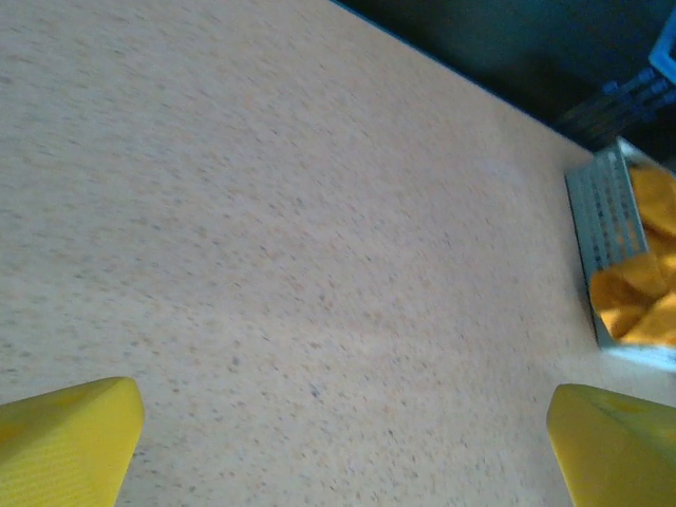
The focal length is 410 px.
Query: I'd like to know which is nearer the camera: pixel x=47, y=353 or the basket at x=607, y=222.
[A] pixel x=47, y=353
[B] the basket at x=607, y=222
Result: A
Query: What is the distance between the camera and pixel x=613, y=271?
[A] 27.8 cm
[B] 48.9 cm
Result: B
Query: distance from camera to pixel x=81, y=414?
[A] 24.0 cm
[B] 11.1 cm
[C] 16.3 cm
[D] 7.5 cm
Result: D
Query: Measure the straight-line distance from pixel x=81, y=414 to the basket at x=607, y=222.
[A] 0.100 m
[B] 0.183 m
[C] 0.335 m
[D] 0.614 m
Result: D
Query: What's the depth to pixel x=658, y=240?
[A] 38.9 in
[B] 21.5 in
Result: B
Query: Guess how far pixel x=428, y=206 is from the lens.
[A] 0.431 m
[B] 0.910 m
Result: A
